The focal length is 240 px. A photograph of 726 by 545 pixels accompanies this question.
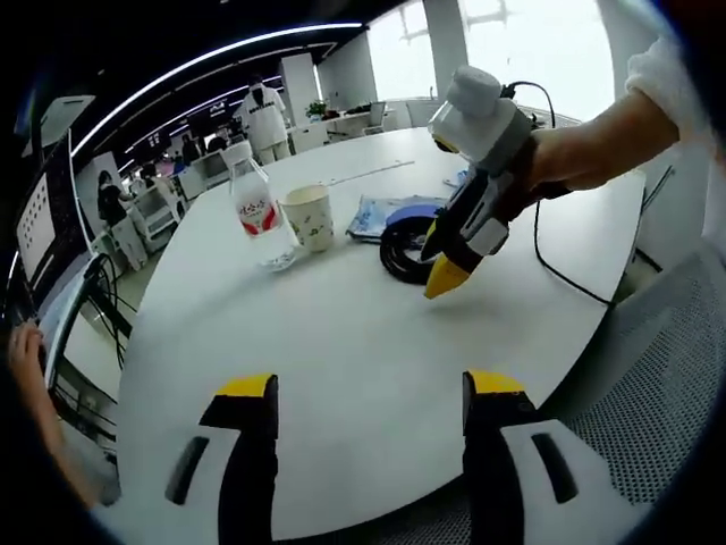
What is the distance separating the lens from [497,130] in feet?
0.437

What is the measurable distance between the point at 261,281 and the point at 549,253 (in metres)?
0.400

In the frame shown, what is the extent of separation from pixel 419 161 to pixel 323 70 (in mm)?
6387

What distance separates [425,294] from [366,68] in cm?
538.5

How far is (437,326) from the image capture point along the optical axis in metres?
0.215

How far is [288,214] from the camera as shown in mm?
291

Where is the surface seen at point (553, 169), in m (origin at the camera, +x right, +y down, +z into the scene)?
(0.140, -0.077, 0.132)

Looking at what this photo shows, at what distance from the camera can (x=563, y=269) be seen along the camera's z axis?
9.24 inches

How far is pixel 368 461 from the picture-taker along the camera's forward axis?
0.131m

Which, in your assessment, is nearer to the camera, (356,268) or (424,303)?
(424,303)

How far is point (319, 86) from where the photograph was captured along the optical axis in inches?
180.42

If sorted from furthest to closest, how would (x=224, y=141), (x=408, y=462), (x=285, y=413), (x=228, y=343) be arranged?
1. (x=224, y=141)
2. (x=228, y=343)
3. (x=285, y=413)
4. (x=408, y=462)

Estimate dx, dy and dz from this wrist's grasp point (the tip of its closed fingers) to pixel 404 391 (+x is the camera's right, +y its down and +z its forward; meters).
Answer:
(0.030, 0.046, 0.048)

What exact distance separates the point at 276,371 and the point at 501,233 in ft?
0.751

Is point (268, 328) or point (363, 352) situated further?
point (268, 328)

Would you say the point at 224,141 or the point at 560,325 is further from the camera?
the point at 224,141

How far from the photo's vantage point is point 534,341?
178mm

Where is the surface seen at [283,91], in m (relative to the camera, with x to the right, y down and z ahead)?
(-2.126, -4.337, 4.332)

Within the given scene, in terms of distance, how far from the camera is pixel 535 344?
0.576ft

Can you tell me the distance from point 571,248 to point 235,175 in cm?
46.2

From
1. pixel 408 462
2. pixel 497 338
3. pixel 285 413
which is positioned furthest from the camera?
pixel 497 338

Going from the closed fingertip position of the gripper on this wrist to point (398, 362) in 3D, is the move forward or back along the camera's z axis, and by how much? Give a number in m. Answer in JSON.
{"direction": "forward", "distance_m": 0.068}

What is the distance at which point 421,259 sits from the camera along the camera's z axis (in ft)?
0.866

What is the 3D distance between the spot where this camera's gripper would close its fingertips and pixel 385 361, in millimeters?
78

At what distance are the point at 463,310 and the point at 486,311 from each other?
2.4cm

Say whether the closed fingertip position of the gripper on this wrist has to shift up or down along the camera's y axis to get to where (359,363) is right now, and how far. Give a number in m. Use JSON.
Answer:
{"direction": "down", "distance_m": 0.031}

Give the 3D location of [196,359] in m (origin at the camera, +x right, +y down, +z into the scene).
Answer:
(-0.206, 0.106, 0.214)
